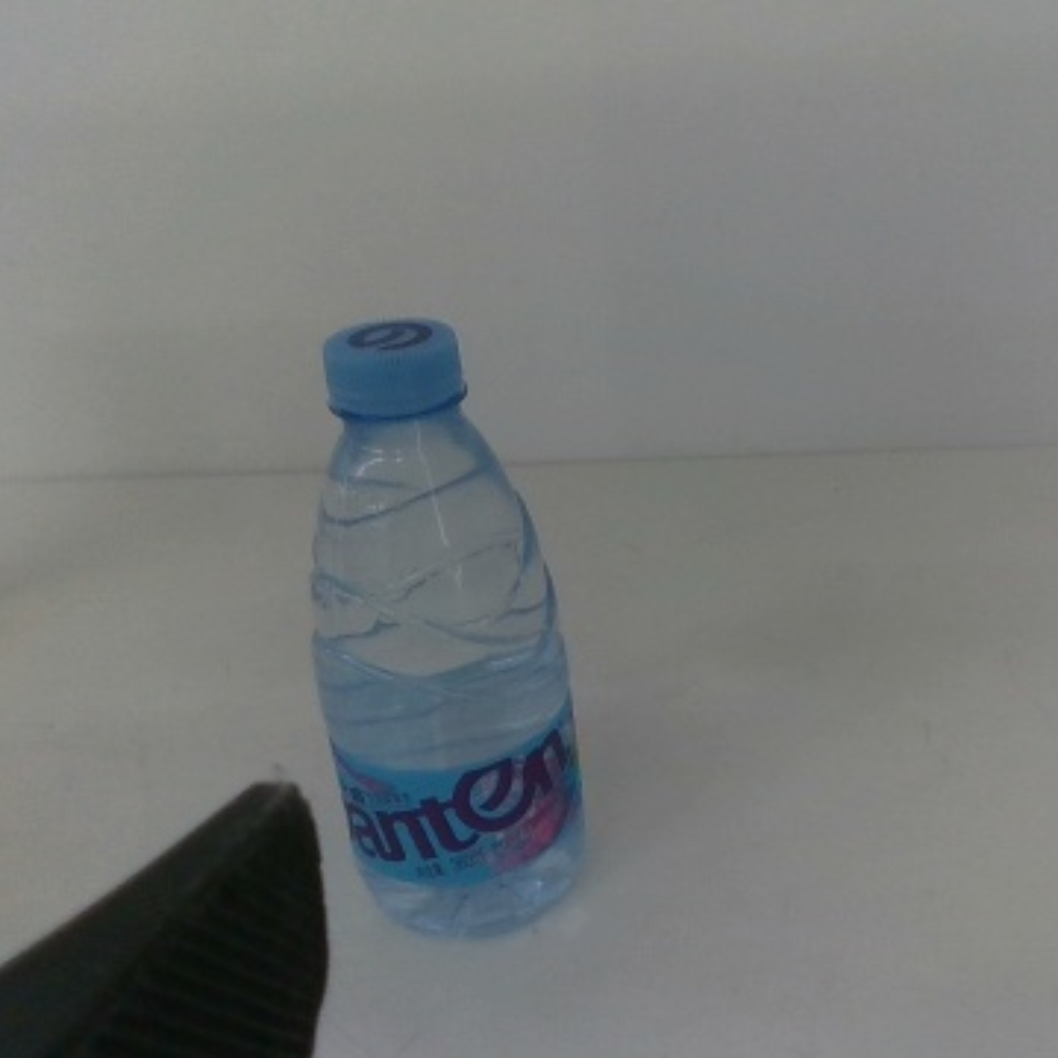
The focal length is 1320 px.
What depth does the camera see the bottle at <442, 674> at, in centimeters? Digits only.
32.7

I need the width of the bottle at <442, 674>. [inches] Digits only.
2.4

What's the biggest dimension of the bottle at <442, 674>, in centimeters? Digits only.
16.5

